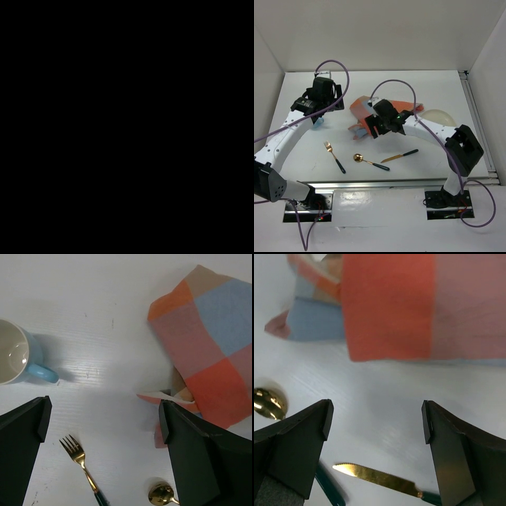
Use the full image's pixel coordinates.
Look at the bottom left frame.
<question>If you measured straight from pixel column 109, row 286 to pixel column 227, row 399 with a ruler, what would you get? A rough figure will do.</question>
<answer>25 cm</answer>
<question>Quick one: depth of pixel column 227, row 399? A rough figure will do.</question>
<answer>33 cm</answer>
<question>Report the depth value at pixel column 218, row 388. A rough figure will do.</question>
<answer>33 cm</answer>
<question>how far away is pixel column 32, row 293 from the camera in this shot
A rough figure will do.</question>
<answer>35 cm</answer>
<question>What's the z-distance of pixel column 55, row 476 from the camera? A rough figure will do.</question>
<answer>35 cm</answer>
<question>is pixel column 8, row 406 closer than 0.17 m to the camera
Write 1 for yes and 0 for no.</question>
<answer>0</answer>
